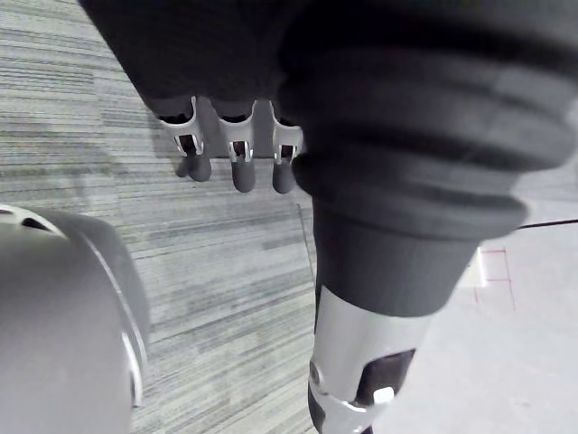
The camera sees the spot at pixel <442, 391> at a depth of 69.1 centimetres.
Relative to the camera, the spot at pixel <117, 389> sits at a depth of 9.6 centimetres.
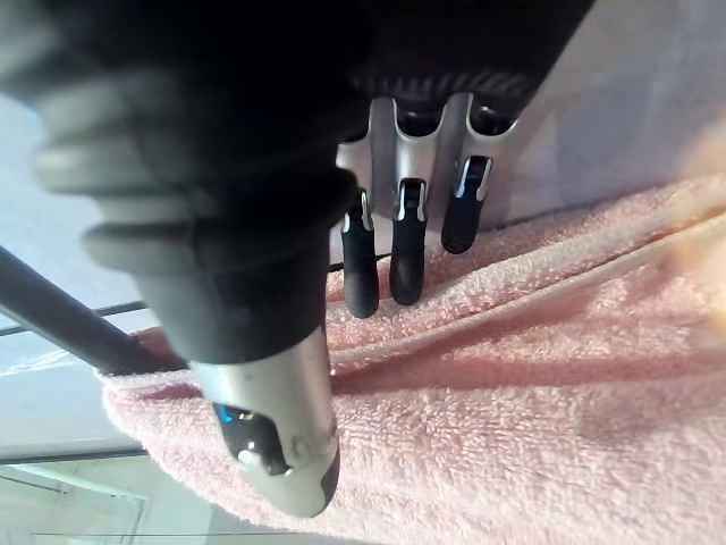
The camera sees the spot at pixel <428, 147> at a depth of 11.0 centimetres.
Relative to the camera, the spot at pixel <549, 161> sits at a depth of 10.8 centimetres.
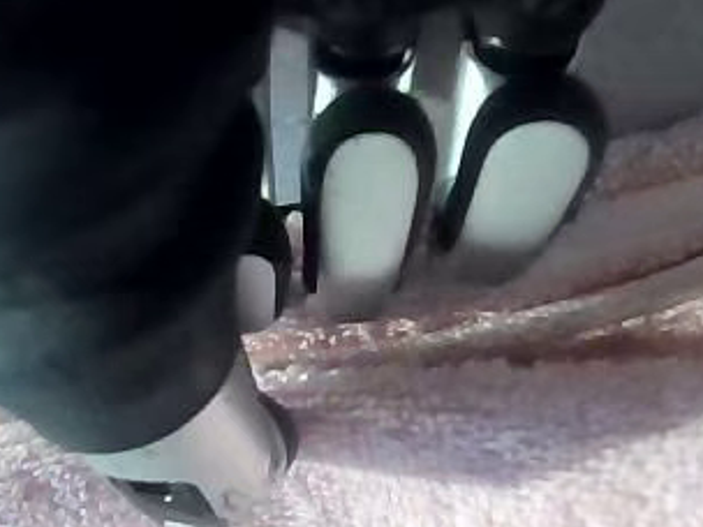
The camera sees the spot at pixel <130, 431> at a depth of 7.9 centimetres.
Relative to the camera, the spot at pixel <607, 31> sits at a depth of 11.1 centimetres.
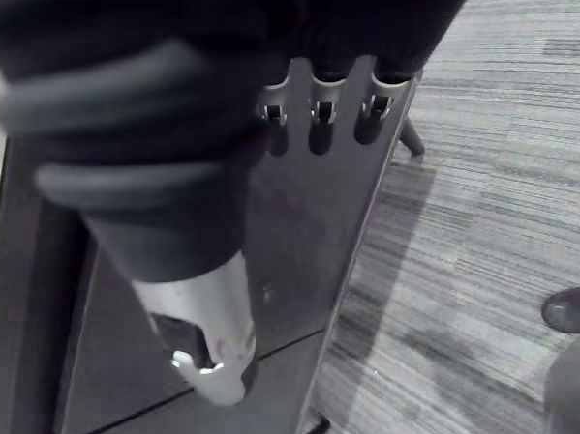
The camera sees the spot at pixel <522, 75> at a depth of 52.7 centimetres.
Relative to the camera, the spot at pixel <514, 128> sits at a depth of 52.8 centimetres.
